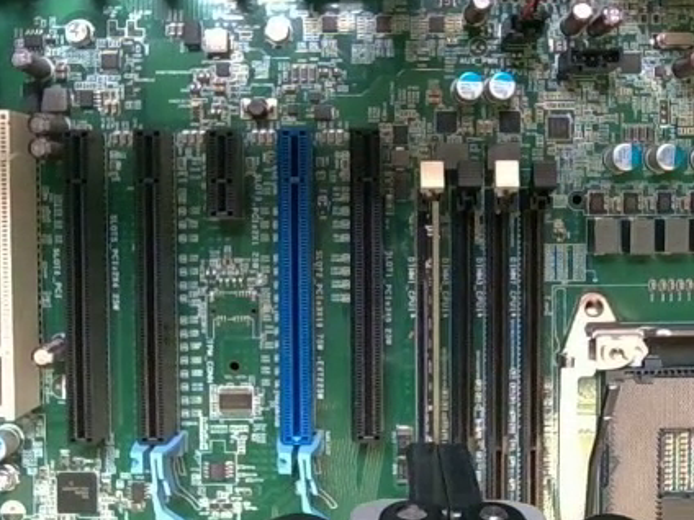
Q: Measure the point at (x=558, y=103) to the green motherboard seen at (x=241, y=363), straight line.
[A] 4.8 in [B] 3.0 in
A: [A] 4.8 in
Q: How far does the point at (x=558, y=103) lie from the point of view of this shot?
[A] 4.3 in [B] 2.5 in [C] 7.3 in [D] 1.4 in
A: [C] 7.3 in
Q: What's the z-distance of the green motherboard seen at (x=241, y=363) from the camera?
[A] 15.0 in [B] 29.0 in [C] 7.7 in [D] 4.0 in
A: [C] 7.7 in
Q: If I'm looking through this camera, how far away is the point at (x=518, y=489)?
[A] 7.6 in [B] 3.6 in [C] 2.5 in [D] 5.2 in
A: [A] 7.6 in
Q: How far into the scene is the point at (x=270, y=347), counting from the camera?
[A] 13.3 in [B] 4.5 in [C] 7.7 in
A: [C] 7.7 in
